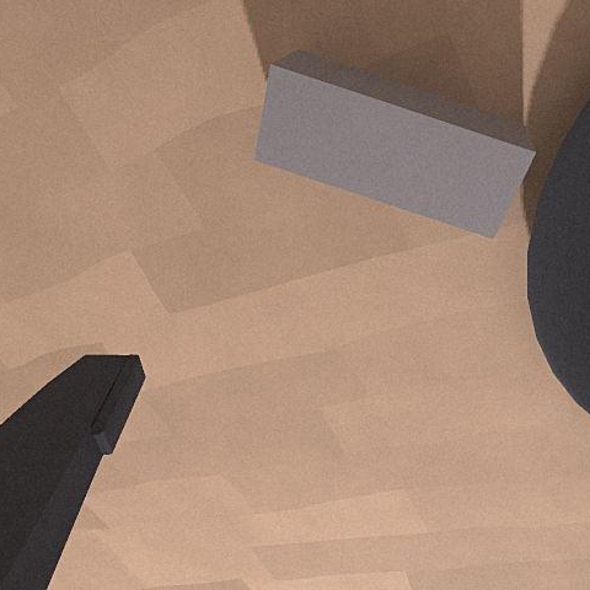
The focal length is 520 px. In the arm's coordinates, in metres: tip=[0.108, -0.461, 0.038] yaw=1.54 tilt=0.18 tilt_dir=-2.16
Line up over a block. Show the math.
Block: at (392, 143)
Where the gripper would land: (427, 183)
Offset right in the image ≈ -0.012 m
Offset up in the image ≈ 0.013 m
Image right, in the arm's axes = (cos(yaw), sin(yaw)) = (cos(1.54), sin(1.54)) = (0.031, 1.000)
Image up, in the arm's axes = (-sin(yaw), cos(yaw)) = (-1.000, 0.031)
Move = offset right × image right + offset up × image up = -0.012 × (0.031, 1.000) + 0.013 × (-1.000, 0.031) = (-0.013, -0.012) m
New position = tip + move = (0.108, -0.461) + (-0.013, -0.012) = (0.095, -0.473) m
Length of the move = √((-0.013)² + (-0.012)²) = 0.018 m
Lined up already (within 0.02 m)? 0.018 < 0.02, so yes
